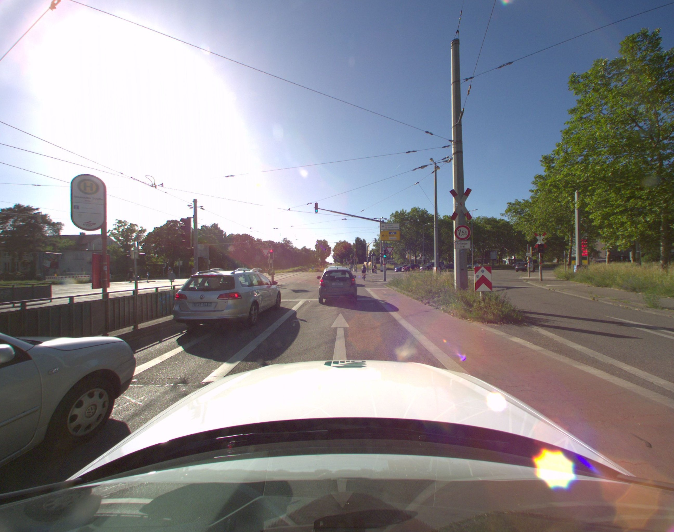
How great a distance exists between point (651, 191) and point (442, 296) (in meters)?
17.3

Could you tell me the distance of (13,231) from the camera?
174 ft

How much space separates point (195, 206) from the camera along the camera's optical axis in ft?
30.5

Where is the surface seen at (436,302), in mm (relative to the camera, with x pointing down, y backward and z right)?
(1424, -9611, 3613)

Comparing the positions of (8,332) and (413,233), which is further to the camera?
(413,233)

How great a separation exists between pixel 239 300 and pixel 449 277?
34.1 ft

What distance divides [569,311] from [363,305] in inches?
271

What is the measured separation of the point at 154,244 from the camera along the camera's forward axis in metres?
56.8

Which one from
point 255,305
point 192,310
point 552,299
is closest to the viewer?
point 192,310

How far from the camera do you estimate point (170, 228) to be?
62556 millimetres

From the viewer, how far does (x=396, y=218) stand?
71116 millimetres

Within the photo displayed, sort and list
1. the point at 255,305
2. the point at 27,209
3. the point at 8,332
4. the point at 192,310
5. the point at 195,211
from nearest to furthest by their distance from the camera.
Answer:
1. the point at 8,332
2. the point at 192,310
3. the point at 255,305
4. the point at 195,211
5. the point at 27,209

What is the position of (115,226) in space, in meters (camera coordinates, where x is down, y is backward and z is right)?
(-8.40, -56.36, -50.59)

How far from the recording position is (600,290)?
1300 cm

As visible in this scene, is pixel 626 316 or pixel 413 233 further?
pixel 413 233

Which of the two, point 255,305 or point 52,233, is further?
point 52,233

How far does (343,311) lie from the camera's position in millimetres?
8771

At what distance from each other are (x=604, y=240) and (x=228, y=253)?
247ft

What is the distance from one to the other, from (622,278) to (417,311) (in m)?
13.0

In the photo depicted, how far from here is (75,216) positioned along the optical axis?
530cm

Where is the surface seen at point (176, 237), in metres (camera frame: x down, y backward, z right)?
(-6.30, -58.75, -38.38)

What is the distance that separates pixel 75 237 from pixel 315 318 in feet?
338

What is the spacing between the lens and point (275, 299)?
9.05 metres
